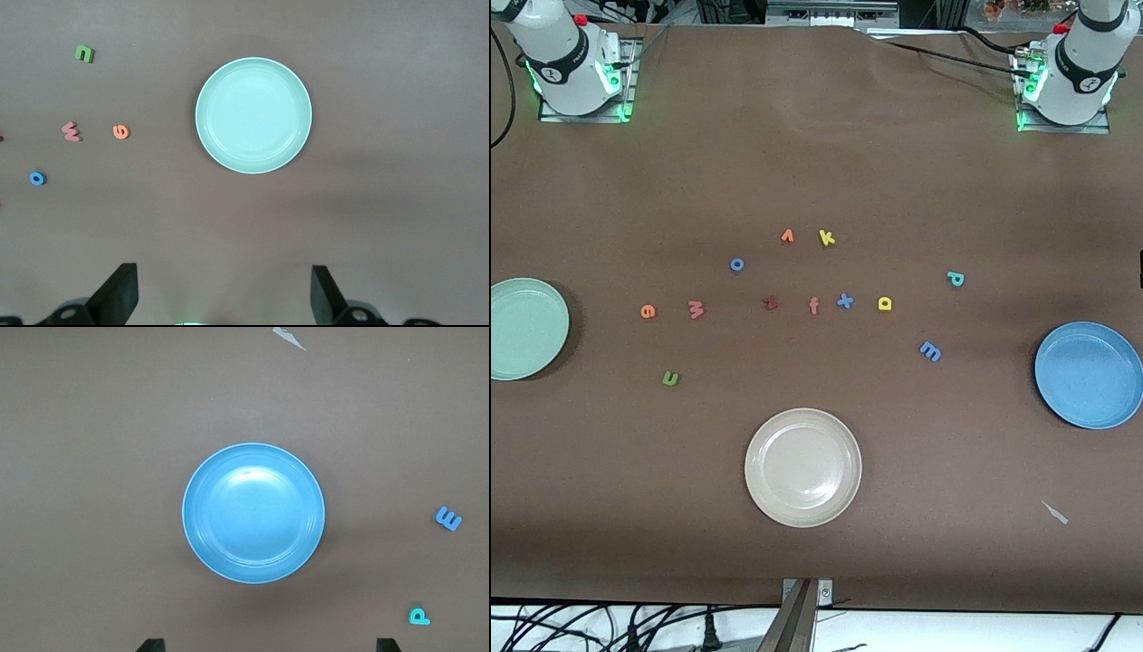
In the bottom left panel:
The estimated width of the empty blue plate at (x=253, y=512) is 196 millimeters.
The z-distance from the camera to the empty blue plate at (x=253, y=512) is 512 millimeters.
